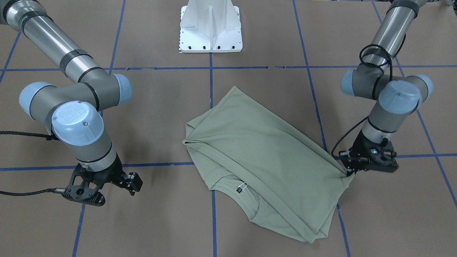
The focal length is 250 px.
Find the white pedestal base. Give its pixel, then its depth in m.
(206, 25), 0.976 m
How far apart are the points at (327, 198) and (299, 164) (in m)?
0.135
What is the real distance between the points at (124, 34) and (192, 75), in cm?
37.1
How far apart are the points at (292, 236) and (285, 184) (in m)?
0.158
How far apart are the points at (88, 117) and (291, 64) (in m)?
0.815
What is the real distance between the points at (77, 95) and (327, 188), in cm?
74.2
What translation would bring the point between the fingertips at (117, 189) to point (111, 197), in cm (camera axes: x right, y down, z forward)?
-5.8, 4.5, 8.4
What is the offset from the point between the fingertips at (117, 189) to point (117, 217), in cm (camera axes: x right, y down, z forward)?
-2.8, 10.1, 5.7
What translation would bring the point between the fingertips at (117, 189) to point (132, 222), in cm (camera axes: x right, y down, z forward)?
1.9, 11.3, 5.6
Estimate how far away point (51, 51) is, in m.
0.597
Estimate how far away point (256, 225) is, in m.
0.755
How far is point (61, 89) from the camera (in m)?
0.510
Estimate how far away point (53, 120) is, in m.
0.428
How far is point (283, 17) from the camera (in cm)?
113.3
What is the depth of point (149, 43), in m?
1.038
